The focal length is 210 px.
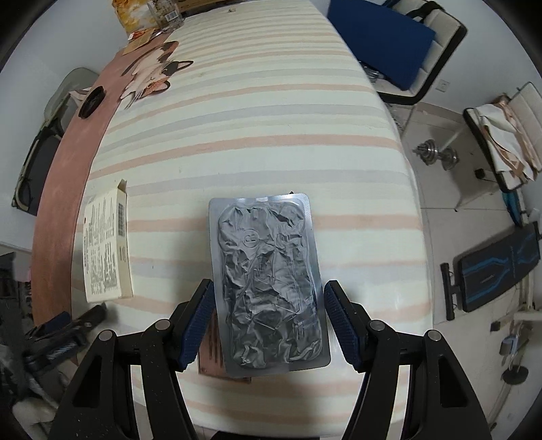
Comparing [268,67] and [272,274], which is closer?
[272,274]

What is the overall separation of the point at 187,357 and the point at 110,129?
0.395 m

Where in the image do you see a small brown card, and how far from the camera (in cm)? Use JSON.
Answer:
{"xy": [208, 358], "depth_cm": 14.6}

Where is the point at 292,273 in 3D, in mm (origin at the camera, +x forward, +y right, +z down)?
(125, 14, 27)

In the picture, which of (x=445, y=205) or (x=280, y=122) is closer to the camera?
(x=280, y=122)

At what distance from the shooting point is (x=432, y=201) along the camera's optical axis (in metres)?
0.910

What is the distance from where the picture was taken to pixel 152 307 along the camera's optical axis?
161mm

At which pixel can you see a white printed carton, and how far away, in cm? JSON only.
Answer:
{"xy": [104, 246], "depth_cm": 18.1}

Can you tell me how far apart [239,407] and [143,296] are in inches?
5.34

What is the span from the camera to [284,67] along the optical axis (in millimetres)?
230

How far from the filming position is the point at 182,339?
68 mm

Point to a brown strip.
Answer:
(57, 189)

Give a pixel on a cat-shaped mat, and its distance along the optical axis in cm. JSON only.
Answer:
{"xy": [152, 74], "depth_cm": 28.6}

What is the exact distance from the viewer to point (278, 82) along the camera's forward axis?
0.220 metres

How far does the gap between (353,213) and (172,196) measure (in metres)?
0.168

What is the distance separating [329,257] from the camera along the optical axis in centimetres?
15.2

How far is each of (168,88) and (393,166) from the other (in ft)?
1.139

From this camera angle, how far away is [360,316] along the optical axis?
0.268 ft

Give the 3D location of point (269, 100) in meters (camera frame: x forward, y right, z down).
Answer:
(0.212, 0.000, -0.152)

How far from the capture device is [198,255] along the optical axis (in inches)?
6.69

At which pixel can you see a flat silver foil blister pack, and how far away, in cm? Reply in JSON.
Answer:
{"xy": [267, 281], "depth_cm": 12.2}

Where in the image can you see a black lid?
(91,101)
